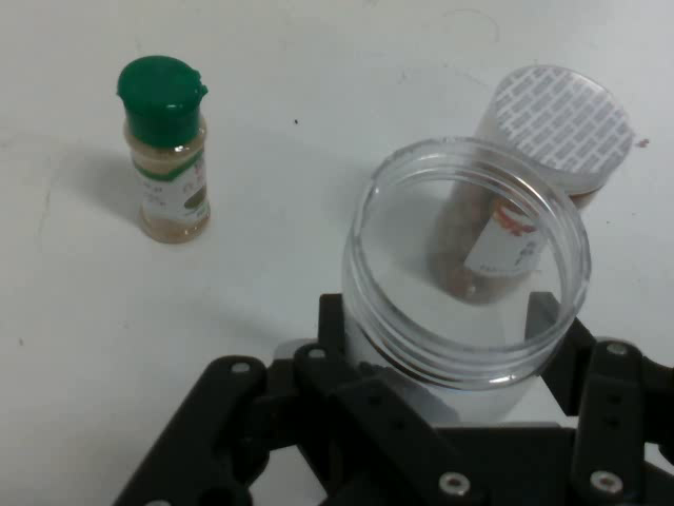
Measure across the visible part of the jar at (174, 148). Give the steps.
True span ≈ 3.3 cm
Opposite edges: (131, 150), (204, 148)
Span in pixels = √((204 - 131)² + (150 - 148)²) = 73 px
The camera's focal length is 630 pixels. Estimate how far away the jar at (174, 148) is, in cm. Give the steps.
Distance = focal length × true span / span in pixels = 630 × 3.3 / 73 = 28.5 cm
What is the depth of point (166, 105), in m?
0.278
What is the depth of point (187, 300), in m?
0.341
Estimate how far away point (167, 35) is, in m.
0.444
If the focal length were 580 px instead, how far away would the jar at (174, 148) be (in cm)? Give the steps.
Distance = focal length × true span / span in pixels = 580 × 3.3 / 73 = 26.2 cm
